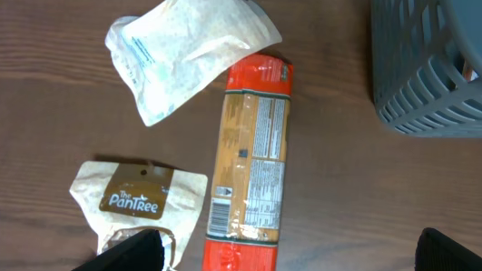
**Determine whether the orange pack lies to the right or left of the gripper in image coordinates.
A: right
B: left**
B

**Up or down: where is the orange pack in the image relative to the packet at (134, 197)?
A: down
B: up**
A

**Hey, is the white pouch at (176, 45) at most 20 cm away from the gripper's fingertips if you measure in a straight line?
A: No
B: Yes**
A

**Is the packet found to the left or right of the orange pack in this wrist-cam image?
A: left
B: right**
A

